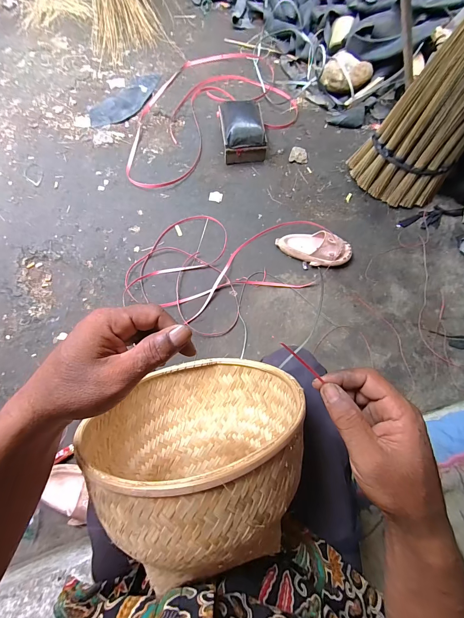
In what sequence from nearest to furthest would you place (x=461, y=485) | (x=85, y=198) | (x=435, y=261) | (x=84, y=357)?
(x=84, y=357)
(x=461, y=485)
(x=435, y=261)
(x=85, y=198)

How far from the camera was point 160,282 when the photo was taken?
1.002 m

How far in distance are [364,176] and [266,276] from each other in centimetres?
56.3

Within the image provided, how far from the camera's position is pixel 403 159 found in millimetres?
967

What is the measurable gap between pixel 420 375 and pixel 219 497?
91.6 cm

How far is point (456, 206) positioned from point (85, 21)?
200.3cm

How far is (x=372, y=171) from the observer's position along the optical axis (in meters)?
1.059

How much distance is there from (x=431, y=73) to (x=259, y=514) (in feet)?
3.755

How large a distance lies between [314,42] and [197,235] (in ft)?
3.702

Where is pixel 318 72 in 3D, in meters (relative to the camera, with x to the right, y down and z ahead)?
(0.387, -1.057, 1.251)

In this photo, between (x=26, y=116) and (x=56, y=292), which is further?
(x=26, y=116)

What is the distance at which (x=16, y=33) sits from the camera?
1440 millimetres

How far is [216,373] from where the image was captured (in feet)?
1.593

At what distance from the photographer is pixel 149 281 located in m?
1.006

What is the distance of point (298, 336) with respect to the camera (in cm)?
96.8

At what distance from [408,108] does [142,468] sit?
1.192 meters

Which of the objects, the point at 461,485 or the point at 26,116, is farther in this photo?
the point at 26,116

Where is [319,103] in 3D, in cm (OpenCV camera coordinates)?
(40.0, -93.9, 128.2)

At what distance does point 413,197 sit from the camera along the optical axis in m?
1.027

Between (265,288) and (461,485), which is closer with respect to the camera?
(461,485)

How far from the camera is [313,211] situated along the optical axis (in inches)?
45.07

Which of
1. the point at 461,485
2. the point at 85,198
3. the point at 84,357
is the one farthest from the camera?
the point at 85,198

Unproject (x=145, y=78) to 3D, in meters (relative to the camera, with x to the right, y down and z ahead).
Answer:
(-0.422, -1.119, 1.364)
